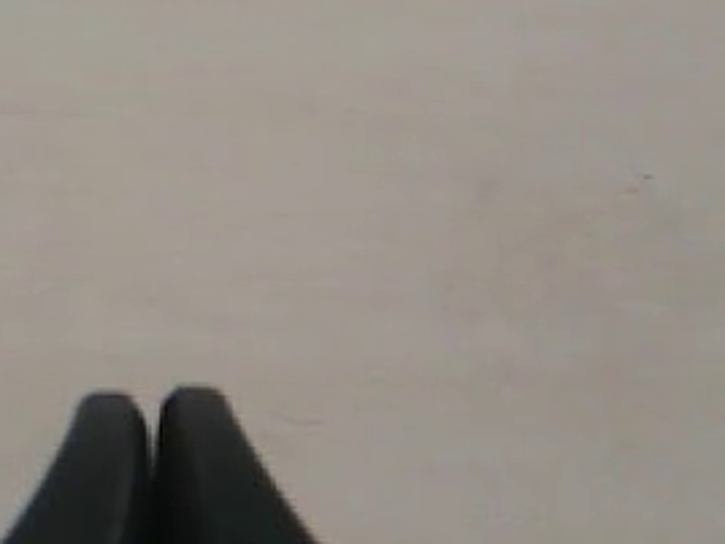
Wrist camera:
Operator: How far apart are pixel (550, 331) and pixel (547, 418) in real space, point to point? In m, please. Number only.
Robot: 0.034
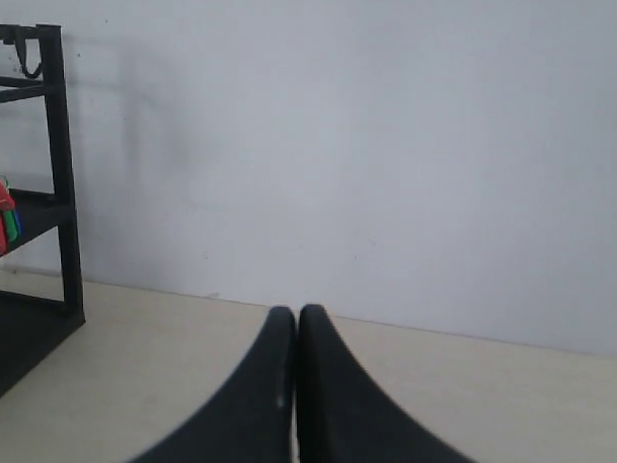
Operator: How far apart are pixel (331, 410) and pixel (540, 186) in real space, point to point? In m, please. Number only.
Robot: 0.643
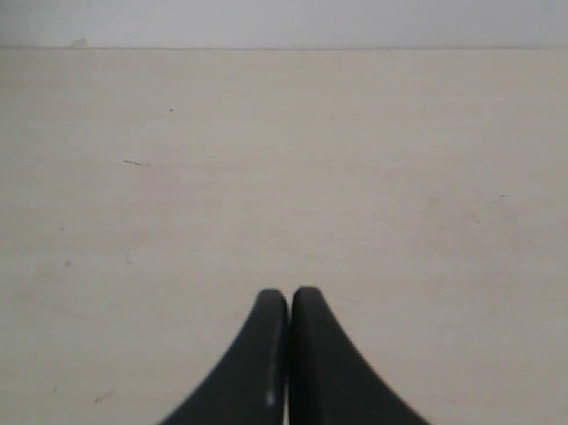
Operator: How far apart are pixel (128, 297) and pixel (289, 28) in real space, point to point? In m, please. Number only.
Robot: 0.401
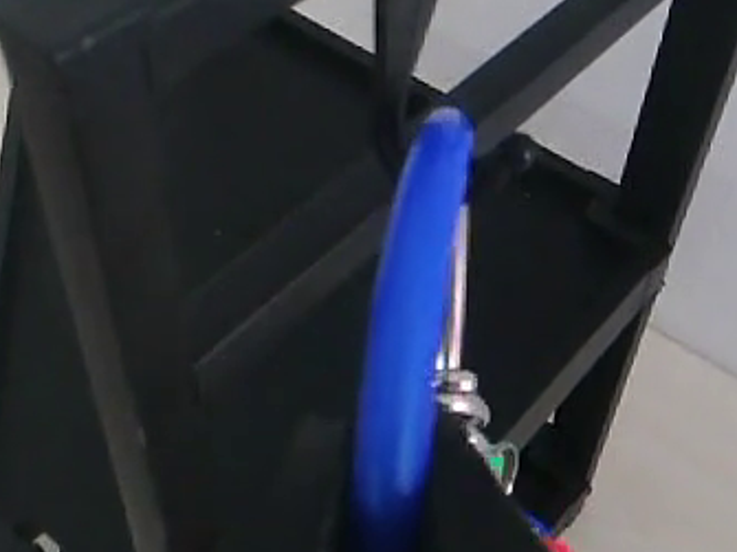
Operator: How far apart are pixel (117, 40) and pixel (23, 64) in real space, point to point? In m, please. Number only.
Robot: 0.009
